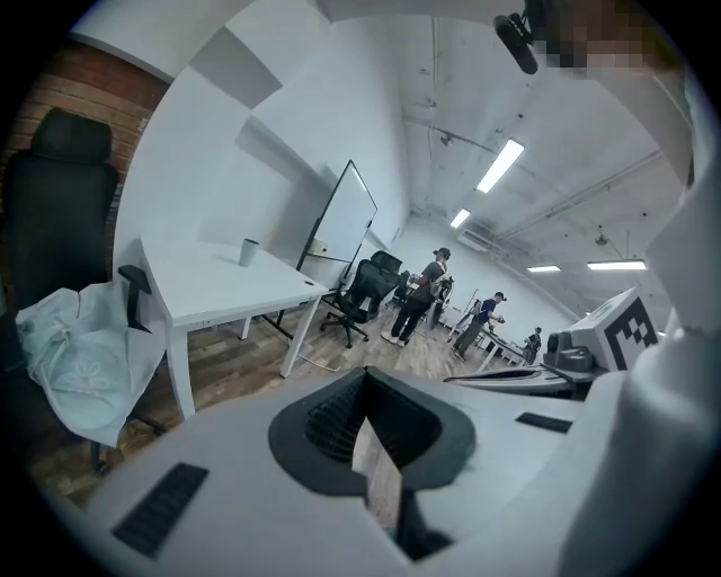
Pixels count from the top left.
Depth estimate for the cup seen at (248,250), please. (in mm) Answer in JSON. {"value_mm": 663}
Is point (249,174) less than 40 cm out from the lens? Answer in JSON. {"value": false}
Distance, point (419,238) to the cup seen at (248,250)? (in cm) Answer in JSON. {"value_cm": 523.9}
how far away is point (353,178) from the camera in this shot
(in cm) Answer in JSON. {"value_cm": 139.2}
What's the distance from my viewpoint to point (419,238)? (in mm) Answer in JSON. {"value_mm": 5167}
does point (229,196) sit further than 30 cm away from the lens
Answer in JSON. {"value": true}
